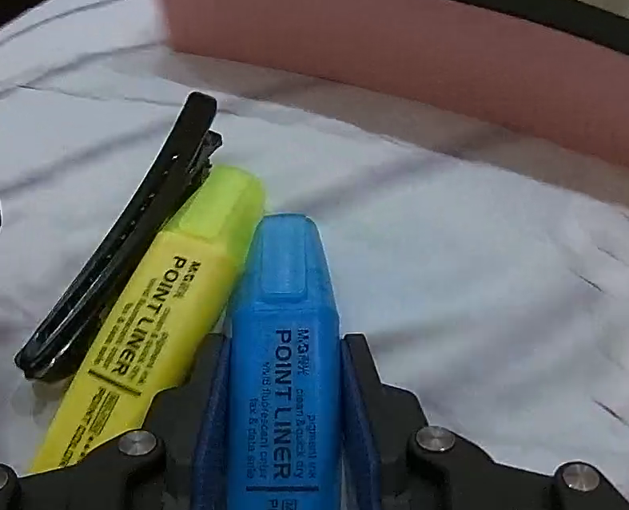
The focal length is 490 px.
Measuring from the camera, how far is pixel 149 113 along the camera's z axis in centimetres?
17.5

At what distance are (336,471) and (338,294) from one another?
5.2cm

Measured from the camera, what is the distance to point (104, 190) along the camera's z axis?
152 mm

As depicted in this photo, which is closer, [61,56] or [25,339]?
[25,339]

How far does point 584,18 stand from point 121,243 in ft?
0.512

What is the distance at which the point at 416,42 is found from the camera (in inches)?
6.41

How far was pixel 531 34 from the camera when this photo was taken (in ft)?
0.467

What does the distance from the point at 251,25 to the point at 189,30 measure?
0.031 m

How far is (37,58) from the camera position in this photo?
0.656 feet

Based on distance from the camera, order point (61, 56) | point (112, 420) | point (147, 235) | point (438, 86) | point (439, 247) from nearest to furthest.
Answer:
point (112, 420)
point (147, 235)
point (439, 247)
point (438, 86)
point (61, 56)

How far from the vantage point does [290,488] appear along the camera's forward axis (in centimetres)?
8.8

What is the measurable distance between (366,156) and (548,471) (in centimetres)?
11.2

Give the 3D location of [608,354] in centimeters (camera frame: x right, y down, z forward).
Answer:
(8.4, 2.9, 12.0)

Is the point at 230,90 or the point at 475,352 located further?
the point at 230,90

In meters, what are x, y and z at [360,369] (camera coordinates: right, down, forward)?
(0.009, 0.023, 0.099)

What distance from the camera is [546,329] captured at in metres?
0.125

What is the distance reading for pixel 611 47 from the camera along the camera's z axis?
13.3 cm

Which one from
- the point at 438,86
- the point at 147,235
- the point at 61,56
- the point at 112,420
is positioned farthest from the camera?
the point at 61,56

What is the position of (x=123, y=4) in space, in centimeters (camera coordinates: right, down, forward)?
(-10.3, -13.6, 22.9)

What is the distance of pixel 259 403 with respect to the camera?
0.315 ft

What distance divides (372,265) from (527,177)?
0.068 meters

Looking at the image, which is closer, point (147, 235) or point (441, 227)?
point (147, 235)

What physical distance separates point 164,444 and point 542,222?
128 millimetres
